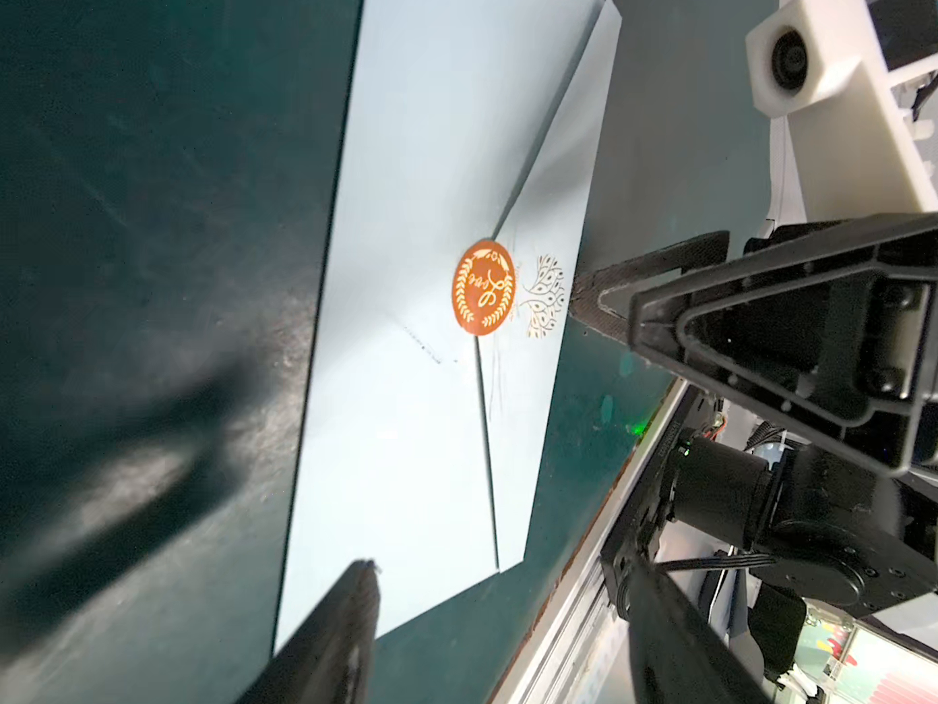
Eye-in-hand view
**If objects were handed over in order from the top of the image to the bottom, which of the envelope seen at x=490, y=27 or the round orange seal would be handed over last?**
The round orange seal.

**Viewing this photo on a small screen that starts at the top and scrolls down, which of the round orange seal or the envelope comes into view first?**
The envelope.

